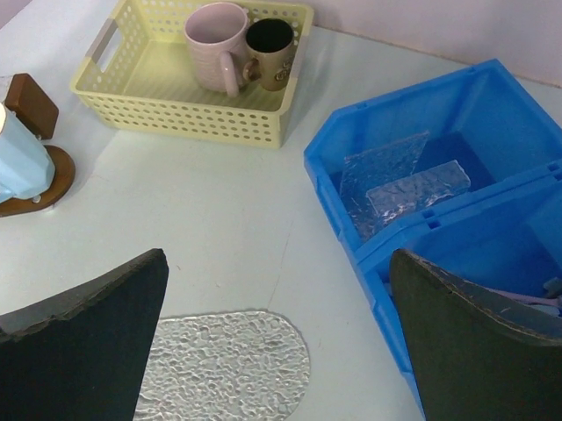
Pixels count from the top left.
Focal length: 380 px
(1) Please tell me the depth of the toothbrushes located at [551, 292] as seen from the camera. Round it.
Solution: 0.40 m from the camera.
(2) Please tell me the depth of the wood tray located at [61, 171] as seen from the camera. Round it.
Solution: 0.50 m from the camera.
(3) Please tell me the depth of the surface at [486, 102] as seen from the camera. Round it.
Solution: 0.45 m from the camera.
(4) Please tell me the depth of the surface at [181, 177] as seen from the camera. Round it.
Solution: 0.51 m from the camera.
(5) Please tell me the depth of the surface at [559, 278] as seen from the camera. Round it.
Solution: 0.42 m from the camera.
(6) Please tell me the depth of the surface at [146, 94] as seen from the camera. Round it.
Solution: 0.58 m from the camera.
